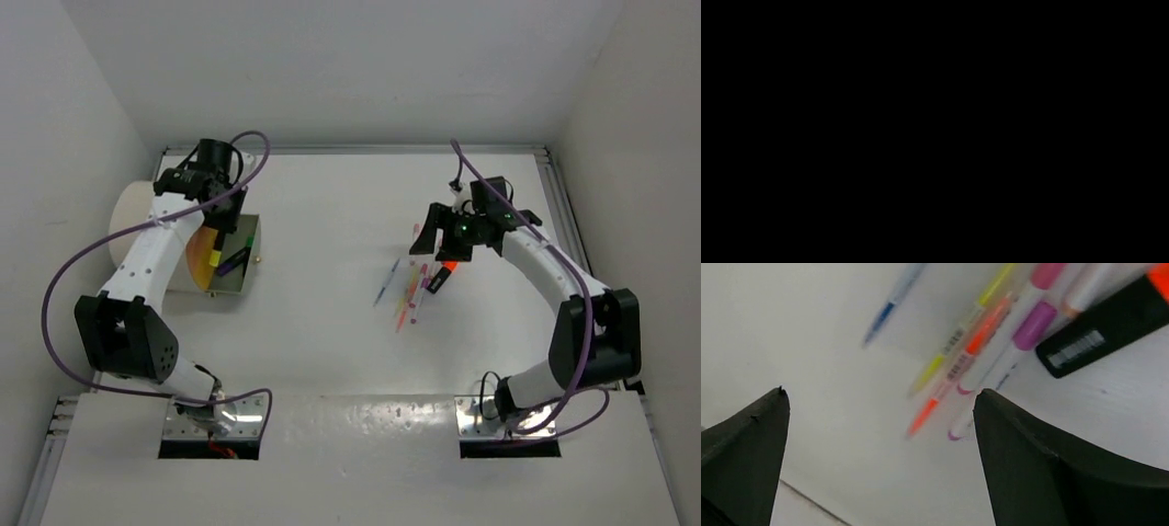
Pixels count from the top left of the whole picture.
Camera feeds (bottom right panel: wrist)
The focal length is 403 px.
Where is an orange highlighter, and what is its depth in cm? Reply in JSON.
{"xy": [1126, 318], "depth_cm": 20.2}
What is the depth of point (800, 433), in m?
0.410
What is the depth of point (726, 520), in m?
0.089
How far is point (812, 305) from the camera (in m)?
0.344
